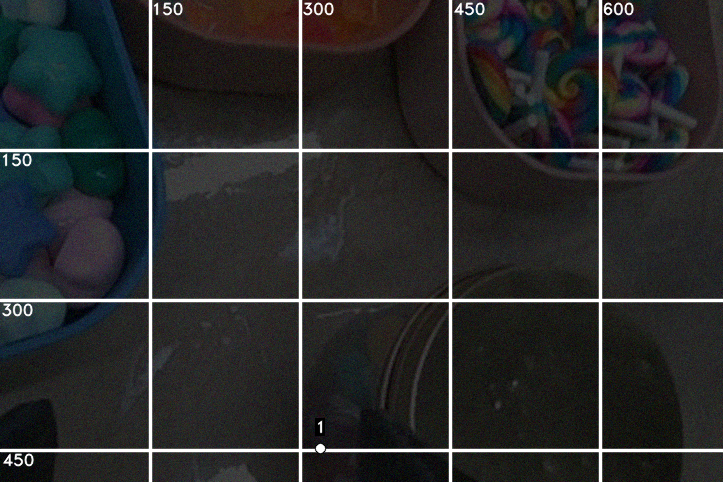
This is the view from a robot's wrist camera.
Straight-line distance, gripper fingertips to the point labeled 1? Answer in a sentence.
Distance from the claw tips to the point labeled 1 is estimated at 3.3 inches.

